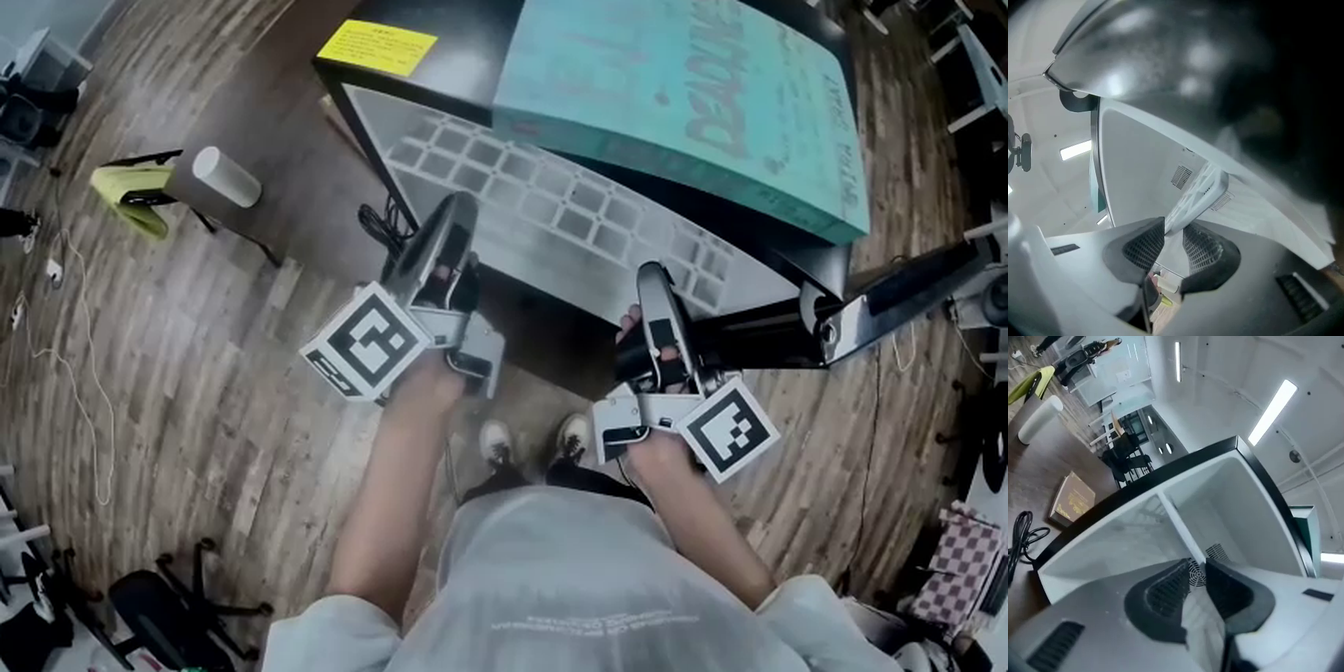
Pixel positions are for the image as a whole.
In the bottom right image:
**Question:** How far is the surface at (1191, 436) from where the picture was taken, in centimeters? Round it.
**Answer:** Close to 283 centimeters.

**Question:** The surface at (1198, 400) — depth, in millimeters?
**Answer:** 2603 millimeters or so.

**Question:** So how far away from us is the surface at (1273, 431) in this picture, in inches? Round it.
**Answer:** 54 inches from the camera.

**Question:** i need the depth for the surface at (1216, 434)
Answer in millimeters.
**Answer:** The camera is 2594 millimeters from the surface at (1216, 434).

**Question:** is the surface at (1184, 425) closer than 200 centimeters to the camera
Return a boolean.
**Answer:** false

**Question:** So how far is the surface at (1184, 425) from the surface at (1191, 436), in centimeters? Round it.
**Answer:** Looks like 49 centimeters.

